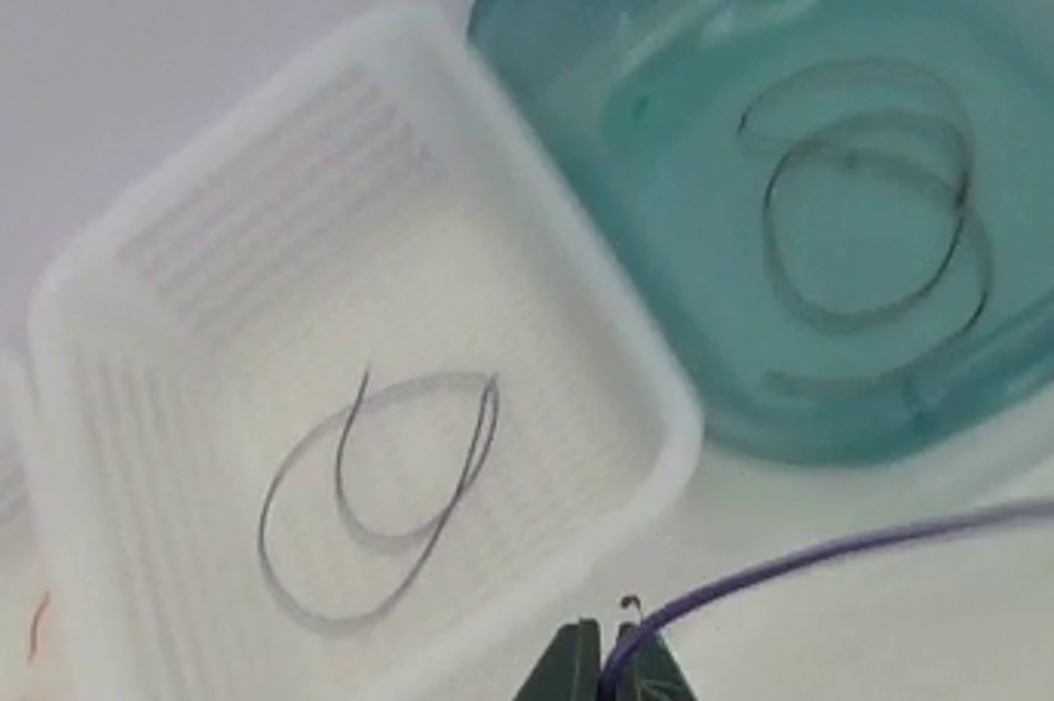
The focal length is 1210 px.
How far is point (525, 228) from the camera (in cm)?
58.7
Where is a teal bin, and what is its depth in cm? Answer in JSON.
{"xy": [905, 108], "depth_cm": 55.9}
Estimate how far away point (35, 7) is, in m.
0.53
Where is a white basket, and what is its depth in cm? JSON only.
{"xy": [375, 221], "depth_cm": 65.7}
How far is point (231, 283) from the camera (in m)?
0.65
